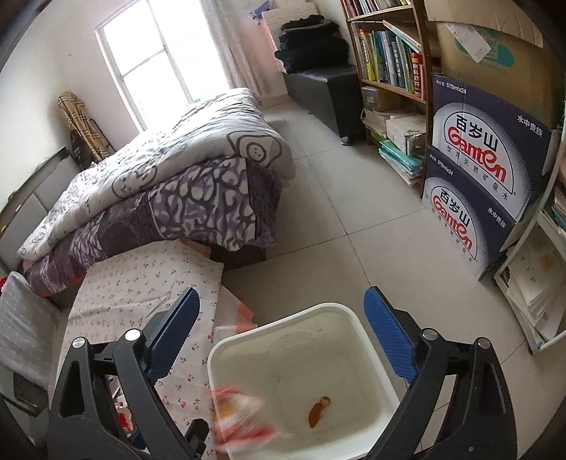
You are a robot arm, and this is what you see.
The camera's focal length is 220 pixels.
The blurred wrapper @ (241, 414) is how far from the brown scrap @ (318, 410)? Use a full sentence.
The vector from the brown scrap @ (318, 410) to the blurred wrapper @ (241, 414) has a length of 0.162 meters.
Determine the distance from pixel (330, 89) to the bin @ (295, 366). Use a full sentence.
The vector from pixel (330, 89) to the bin @ (295, 366) has a length of 1.043 meters.
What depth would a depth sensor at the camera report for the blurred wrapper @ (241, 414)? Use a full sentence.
The distance between the lens and the blurred wrapper @ (241, 414) is 0.241 meters.
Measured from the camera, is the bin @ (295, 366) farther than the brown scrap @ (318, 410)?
yes
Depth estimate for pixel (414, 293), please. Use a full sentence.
The depth at pixel (414, 293) is 0.492 meters.
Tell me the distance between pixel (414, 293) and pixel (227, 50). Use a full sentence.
The distance of pixel (414, 293) from pixel (227, 50) is about 2.384 meters.
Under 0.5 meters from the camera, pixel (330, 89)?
no
